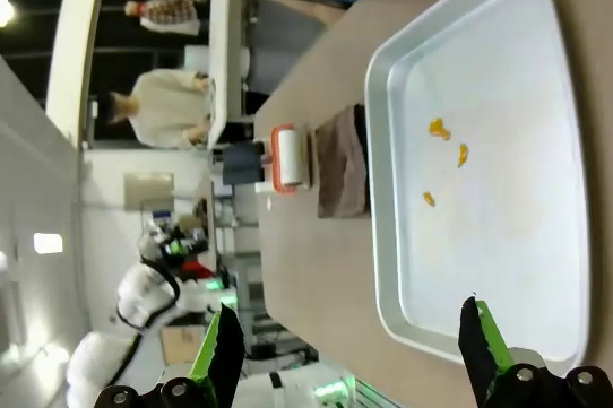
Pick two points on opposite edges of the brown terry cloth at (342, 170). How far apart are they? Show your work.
True size ≈ 16.3 cm
Edges: (340, 112), (344, 217)
Size in the image = √((344 − 340)² + (217 − 112)²) = 105 px
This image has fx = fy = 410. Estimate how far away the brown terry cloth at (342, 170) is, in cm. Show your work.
Depth = focal length × true size ÷ size in the image = 410 × 16.3 ÷ 105 = 63.6 cm
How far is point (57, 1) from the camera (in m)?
4.597
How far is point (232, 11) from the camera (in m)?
2.045
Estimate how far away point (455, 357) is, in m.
0.376
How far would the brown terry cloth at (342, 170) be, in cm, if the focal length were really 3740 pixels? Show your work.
Depth = focal length × true size ÷ size in the image = 3740 × 16.3 ÷ 105 = 580.6 cm
